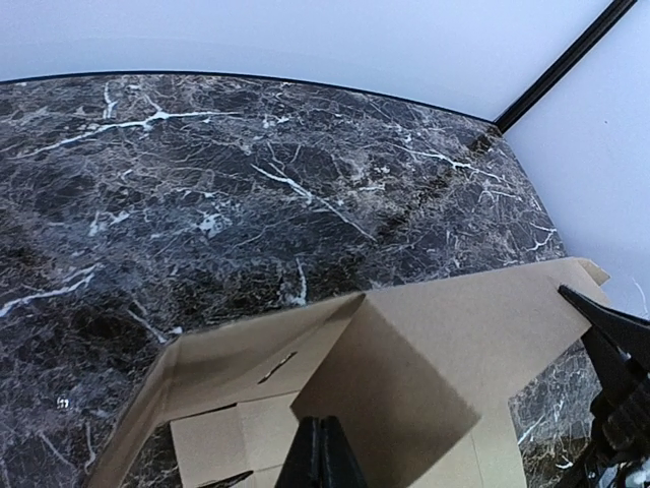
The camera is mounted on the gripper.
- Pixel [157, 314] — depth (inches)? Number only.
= 10.9
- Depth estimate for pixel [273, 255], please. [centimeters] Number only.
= 34.9
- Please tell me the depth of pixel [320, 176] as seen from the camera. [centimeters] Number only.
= 42.3
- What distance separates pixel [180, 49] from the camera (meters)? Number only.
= 0.406
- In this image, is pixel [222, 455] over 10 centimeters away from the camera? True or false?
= true
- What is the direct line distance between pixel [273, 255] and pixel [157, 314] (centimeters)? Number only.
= 12.9
